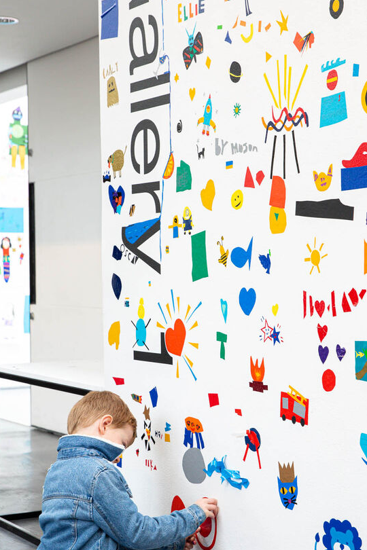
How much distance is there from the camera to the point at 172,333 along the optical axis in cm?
264

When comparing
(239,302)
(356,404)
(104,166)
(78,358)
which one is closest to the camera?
(356,404)

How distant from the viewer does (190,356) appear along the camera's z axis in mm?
2560

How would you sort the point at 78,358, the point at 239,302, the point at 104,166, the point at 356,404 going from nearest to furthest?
the point at 356,404
the point at 239,302
the point at 104,166
the point at 78,358

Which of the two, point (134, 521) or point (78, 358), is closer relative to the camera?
point (134, 521)

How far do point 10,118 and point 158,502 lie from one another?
7.88 metres

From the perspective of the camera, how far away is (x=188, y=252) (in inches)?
101

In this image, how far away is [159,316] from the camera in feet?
8.85

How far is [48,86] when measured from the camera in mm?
6475

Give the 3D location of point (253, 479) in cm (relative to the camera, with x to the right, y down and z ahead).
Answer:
(19, 57, 232)

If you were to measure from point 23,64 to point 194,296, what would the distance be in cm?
486

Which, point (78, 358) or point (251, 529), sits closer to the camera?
point (251, 529)

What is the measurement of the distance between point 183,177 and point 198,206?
0.39ft

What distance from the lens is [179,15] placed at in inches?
102

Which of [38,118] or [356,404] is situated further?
[38,118]

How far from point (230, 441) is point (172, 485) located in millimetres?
354

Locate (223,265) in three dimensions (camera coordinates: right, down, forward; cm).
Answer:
(12, -3, 243)

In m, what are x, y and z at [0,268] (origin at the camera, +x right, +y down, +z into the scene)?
(-2.11, -0.07, 9.76)

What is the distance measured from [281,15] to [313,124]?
0.33 metres

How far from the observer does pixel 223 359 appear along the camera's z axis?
2432mm

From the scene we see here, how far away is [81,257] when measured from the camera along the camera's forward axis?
615 centimetres

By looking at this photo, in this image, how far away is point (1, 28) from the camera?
5.82 metres

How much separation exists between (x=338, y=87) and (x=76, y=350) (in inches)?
173
